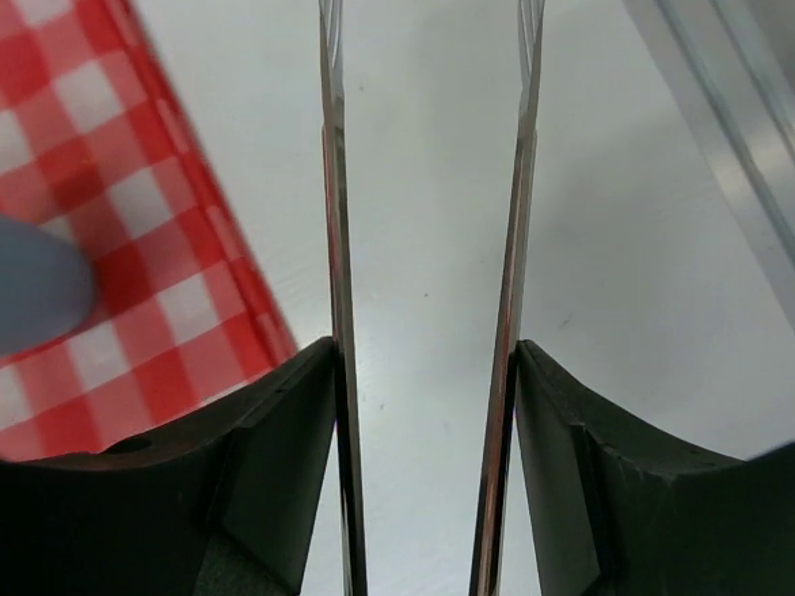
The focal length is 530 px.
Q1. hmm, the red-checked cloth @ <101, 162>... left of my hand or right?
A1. left

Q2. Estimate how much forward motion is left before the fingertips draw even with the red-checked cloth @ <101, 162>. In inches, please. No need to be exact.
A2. approximately 6 inches

